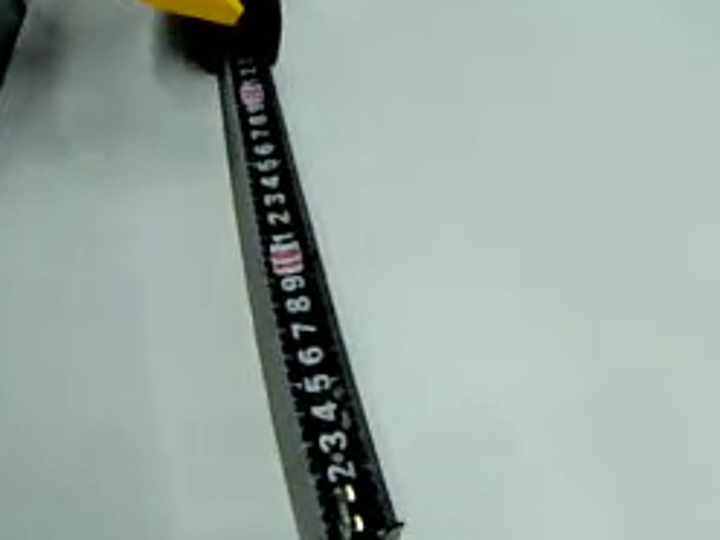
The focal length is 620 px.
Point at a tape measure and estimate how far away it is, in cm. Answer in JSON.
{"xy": [335, 468], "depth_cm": 16.8}
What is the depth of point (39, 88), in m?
0.275
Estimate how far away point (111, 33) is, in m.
0.305
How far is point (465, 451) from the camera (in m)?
0.190
